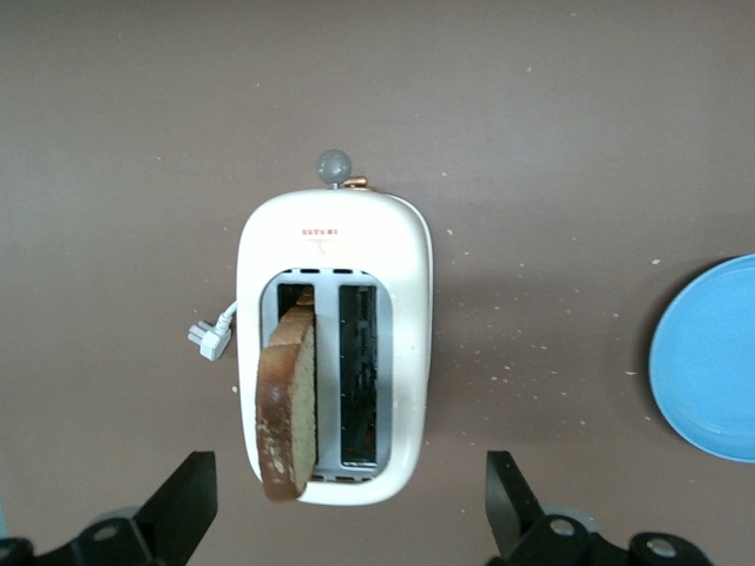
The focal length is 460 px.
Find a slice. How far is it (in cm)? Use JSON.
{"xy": [287, 433], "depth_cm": 24.1}
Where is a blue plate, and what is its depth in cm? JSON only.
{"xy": [703, 341], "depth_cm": 42.8}
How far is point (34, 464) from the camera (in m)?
0.527
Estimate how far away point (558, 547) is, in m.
0.097
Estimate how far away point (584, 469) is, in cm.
46.6
